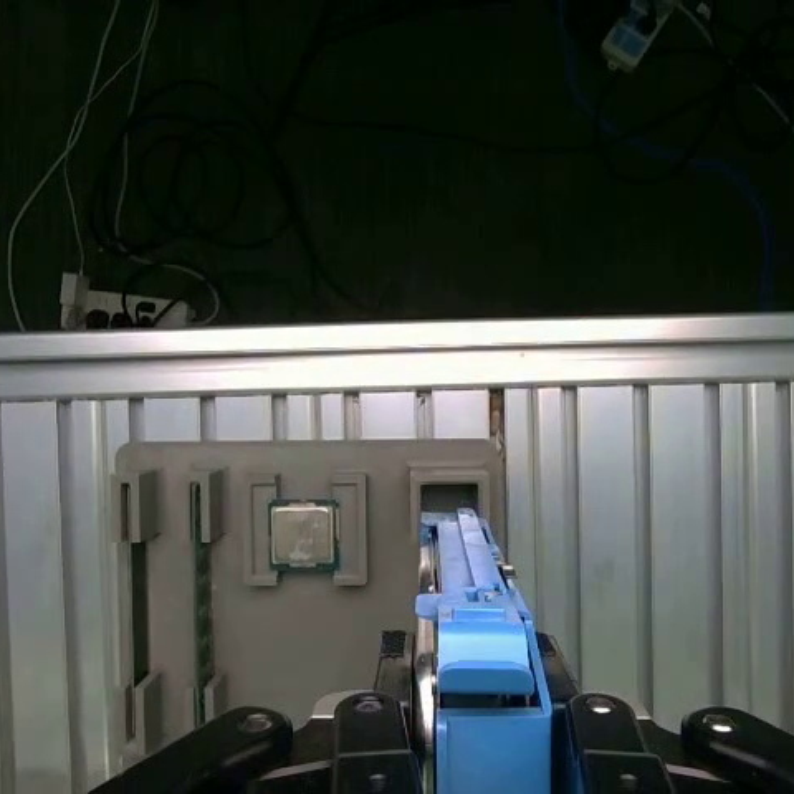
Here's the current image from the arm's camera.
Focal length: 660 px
| the processor chip at x=301, y=525 measured width | 0.035 m |
| the processor chip at x=301, y=525 distance to camera | 0.341 m |
